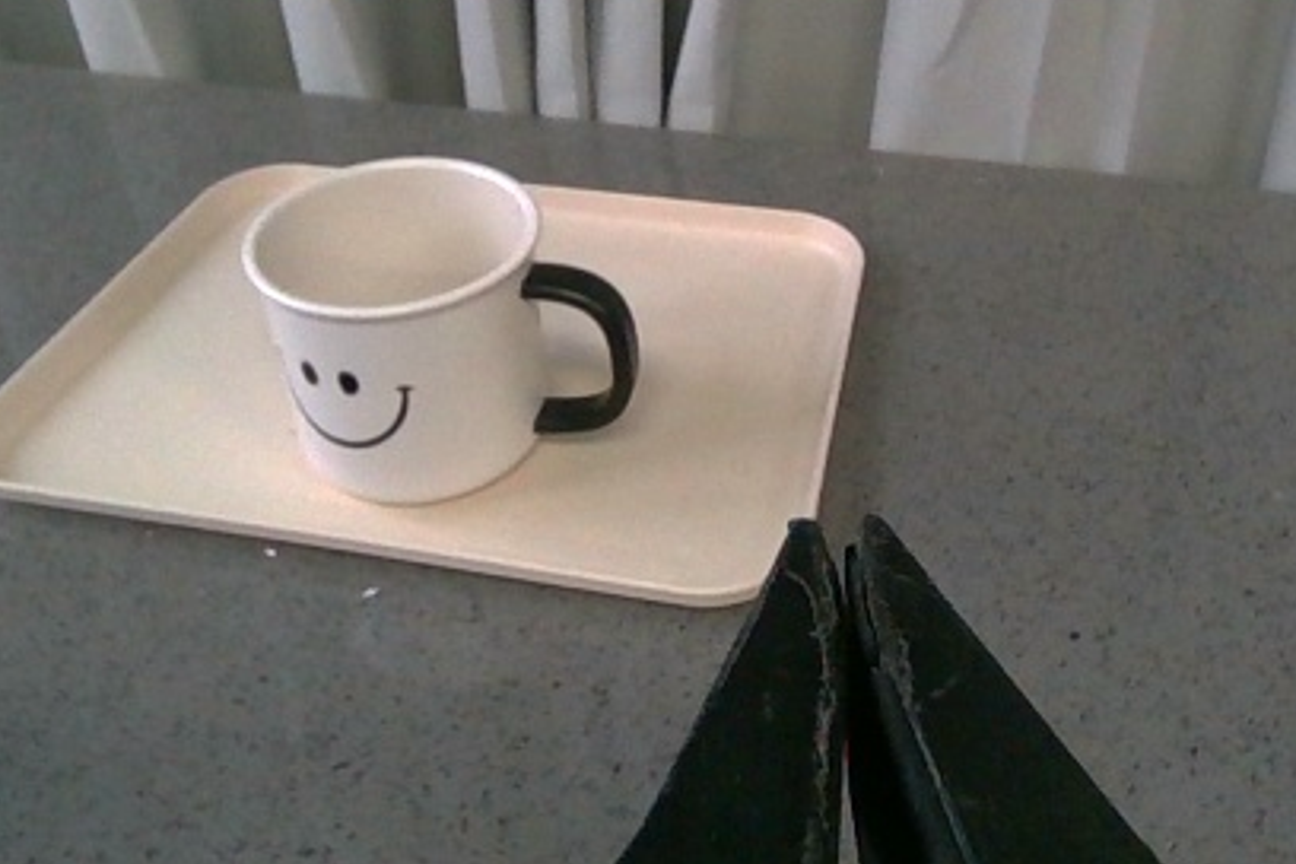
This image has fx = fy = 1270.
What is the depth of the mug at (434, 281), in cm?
43.9
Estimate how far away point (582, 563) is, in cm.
40.4
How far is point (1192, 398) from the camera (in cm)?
47.6
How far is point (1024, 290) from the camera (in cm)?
53.7
